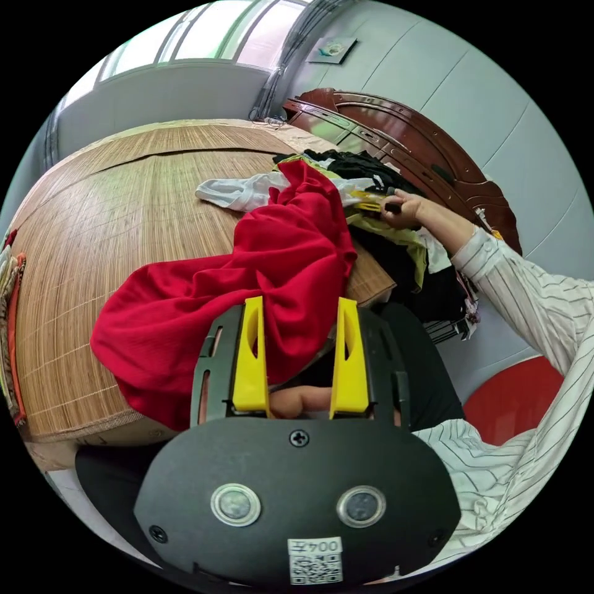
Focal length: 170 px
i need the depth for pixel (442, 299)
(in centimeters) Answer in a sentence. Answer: Pixel (442, 299) lies at roughly 62.6 cm from the camera.
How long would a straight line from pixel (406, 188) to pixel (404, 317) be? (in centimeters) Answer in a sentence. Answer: The direct distance between pixel (406, 188) and pixel (404, 317) works out to 60.7 cm.
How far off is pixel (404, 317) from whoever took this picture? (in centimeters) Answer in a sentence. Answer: Looking through the camera, pixel (404, 317) is about 36.8 cm away.
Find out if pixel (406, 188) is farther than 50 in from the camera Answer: no
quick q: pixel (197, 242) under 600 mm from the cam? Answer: yes
